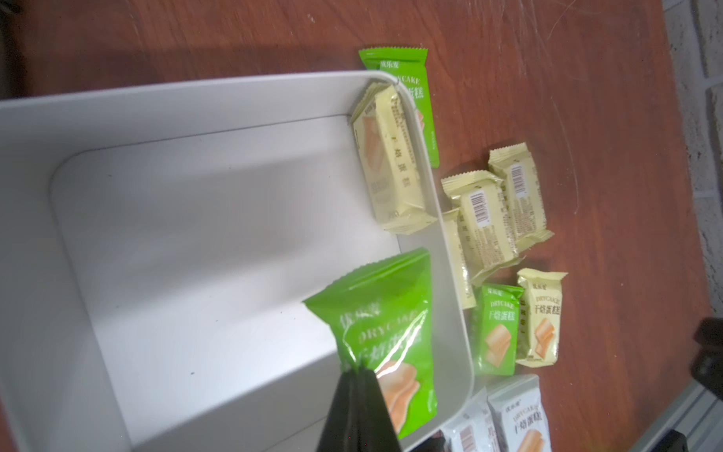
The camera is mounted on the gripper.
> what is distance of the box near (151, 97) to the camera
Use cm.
Depth: 10.6 centimetres.
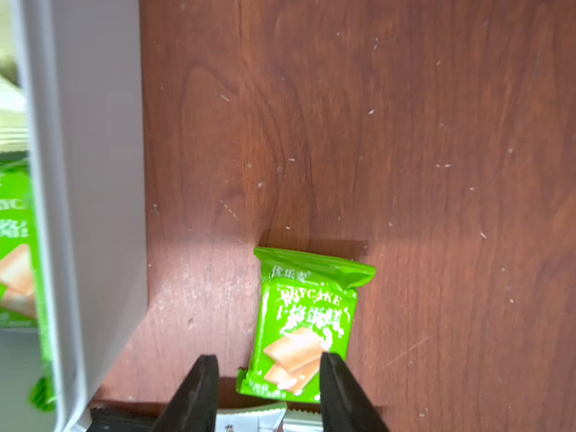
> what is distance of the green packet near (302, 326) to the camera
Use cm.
Depth: 13.1 centimetres.
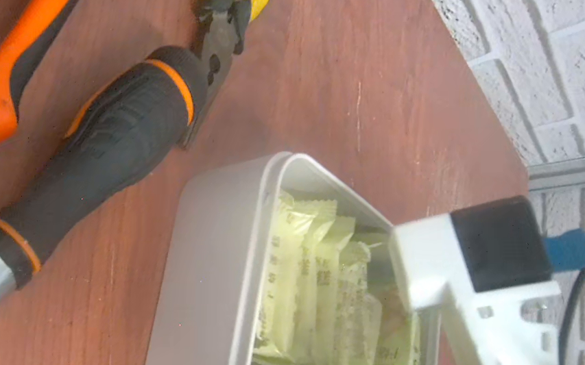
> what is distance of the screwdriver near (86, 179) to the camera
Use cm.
Depth: 15.5 centimetres.
